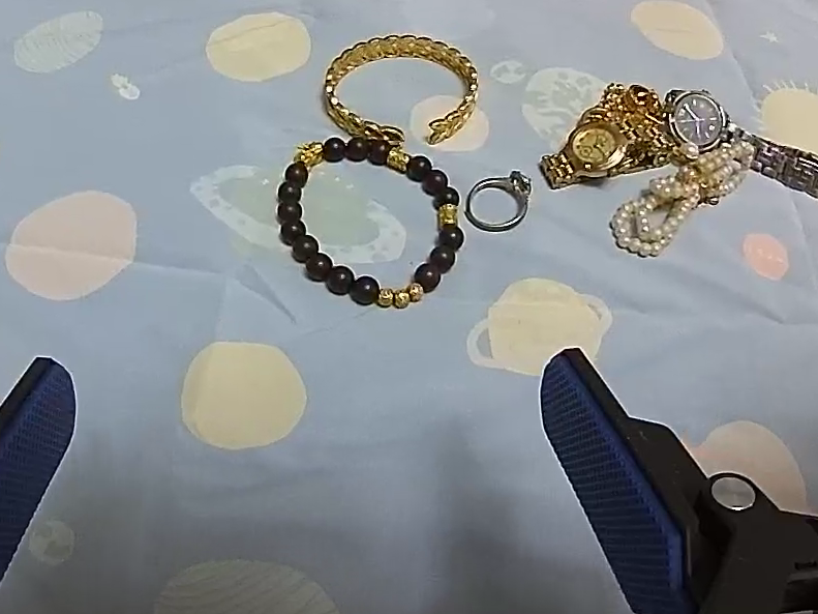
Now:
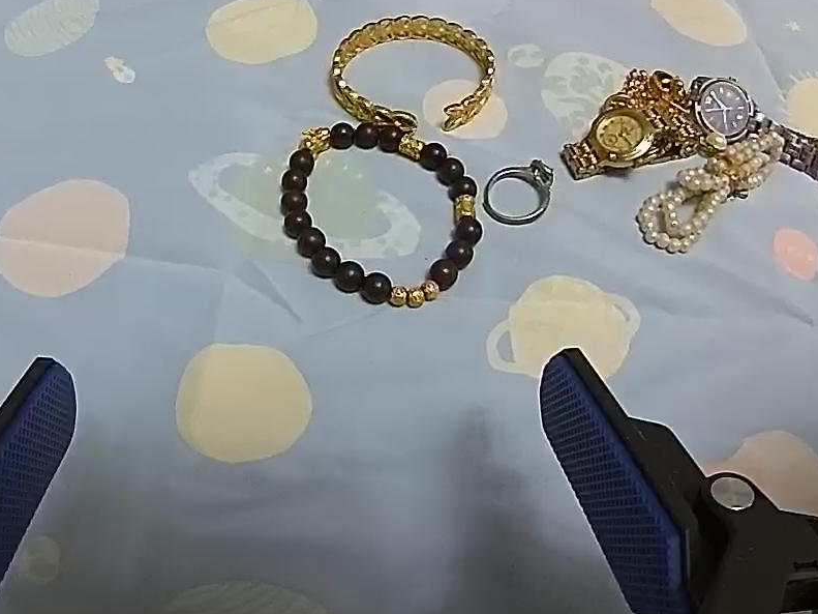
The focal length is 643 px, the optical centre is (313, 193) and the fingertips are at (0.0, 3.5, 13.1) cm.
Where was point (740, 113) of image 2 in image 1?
[713, 124]
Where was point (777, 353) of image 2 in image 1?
[746, 349]
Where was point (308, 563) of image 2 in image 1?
[304, 543]
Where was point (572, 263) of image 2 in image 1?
[548, 266]
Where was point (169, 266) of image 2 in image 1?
[173, 271]
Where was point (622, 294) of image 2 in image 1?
[595, 295]
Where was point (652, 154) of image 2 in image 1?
[626, 164]
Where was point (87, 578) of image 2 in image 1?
[97, 558]
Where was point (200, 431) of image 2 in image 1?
[203, 422]
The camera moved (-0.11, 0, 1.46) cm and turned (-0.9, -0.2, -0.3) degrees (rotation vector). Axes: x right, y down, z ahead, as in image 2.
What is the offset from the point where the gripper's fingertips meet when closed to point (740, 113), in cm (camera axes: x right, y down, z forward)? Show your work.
Match in image 1: (713, 124)
Lens distortion: too large to triangulate
Depth by eye ≈ 19.6 cm
Right of the camera ≈ 15.7 cm
Down from the camera ≈ -2.9 cm
Offset = (right, down, depth) - fingertips = (15.7, -2.9, 19.6) - (0.0, 3.5, 13.1) = (15.7, -6.4, 6.5) cm
Is that point where the fingertips would close? no
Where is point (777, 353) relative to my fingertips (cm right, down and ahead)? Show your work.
Match in image 1: (746, 349)
Lens distortion: too large to triangulate
Depth by eye ≈ 14.8 cm
Right of the camera ≈ 13.6 cm
Down from the camera ≈ 4.7 cm
Offset = (right, down, depth) - fingertips = (13.6, 4.7, 14.8) - (0.0, 3.5, 13.1) = (13.6, 1.2, 1.7) cm
Is that point where the fingertips would close? no
